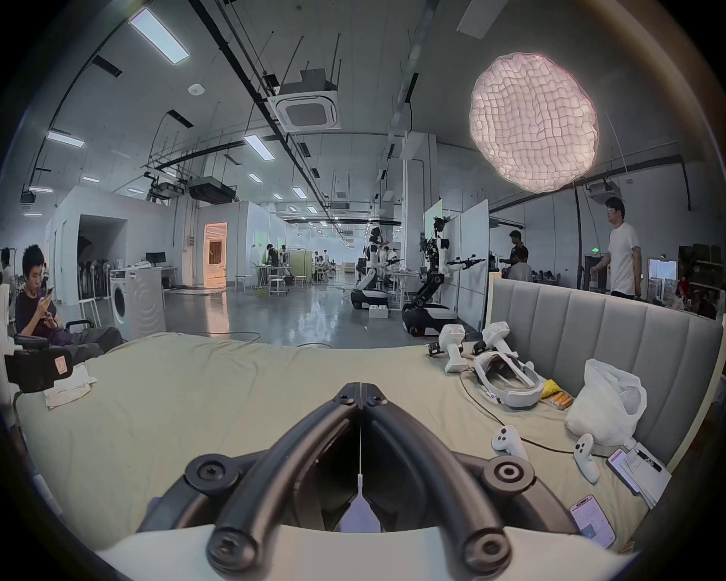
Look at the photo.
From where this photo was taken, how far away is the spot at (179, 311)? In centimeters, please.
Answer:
318.6 cm
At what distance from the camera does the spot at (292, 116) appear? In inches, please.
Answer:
99.2 in
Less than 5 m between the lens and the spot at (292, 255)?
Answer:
no
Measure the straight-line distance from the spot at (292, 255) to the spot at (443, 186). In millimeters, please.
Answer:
5393 mm
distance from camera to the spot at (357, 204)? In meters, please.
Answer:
7.488 m
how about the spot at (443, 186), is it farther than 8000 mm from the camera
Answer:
no
